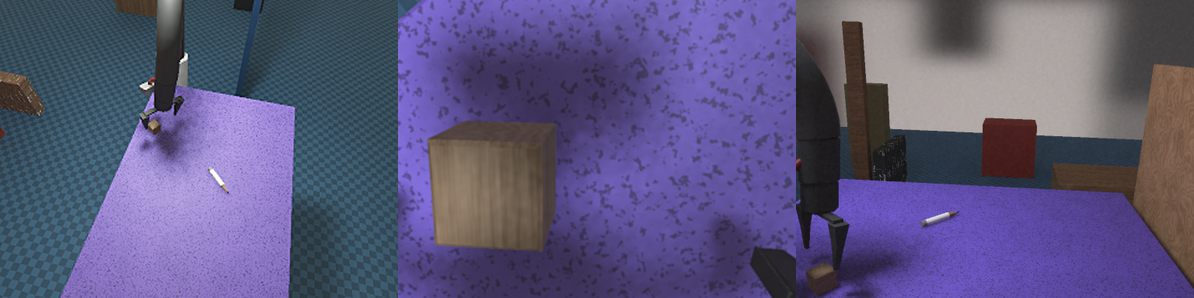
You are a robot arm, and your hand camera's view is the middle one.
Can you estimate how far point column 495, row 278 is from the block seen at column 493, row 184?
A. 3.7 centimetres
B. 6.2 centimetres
B
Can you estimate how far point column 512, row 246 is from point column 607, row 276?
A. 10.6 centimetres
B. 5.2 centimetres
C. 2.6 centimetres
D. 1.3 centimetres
B
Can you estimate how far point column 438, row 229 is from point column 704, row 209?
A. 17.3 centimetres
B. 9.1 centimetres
B
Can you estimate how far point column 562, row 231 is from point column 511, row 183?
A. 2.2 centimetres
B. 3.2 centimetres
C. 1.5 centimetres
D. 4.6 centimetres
D
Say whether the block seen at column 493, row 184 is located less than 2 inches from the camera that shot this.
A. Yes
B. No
B
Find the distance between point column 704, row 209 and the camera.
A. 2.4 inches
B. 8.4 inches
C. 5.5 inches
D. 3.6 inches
C
